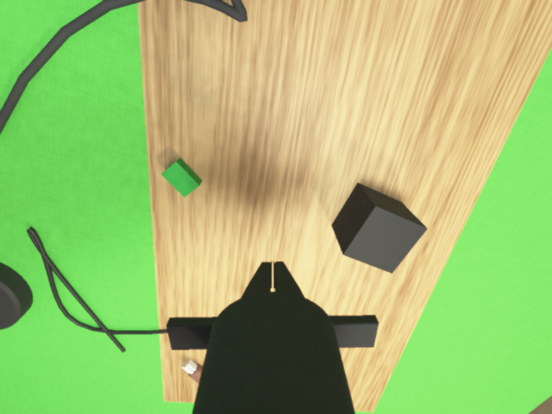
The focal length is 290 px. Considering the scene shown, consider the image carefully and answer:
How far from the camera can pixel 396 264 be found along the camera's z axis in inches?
9.81

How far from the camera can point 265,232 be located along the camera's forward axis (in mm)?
291

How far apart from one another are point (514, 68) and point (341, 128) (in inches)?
5.61

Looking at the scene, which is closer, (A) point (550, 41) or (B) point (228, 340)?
(B) point (228, 340)

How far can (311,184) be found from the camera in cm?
26.9

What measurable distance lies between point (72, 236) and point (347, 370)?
1.233 ft

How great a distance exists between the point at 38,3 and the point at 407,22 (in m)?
0.267

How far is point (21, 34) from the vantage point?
211mm

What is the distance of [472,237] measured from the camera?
0.987 feet

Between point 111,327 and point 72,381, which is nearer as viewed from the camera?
point 111,327

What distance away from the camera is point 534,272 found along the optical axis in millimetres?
324

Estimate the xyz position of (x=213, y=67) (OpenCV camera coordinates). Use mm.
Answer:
(-49, -109, 223)

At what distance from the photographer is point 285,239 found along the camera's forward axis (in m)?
0.295

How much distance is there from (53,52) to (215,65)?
0.118 m

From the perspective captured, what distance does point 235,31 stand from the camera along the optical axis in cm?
21.3

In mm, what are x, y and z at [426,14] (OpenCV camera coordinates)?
(111, -142, 211)

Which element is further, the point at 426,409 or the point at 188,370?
the point at 426,409
